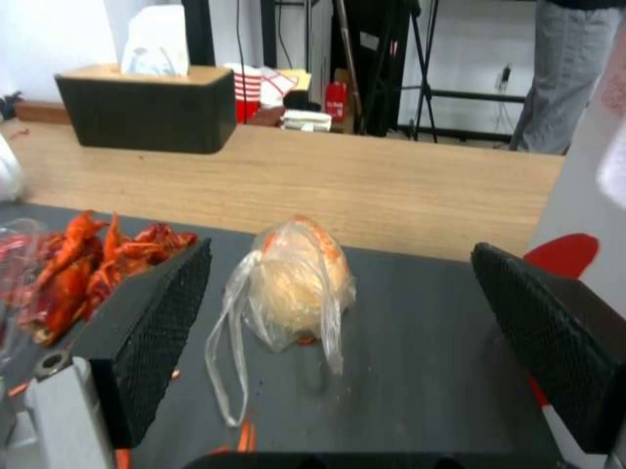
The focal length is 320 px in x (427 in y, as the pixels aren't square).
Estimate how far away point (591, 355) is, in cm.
7.0
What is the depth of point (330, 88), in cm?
228.9
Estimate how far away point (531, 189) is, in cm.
41.6
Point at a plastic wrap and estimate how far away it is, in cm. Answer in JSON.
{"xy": [290, 288], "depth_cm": 22.4}
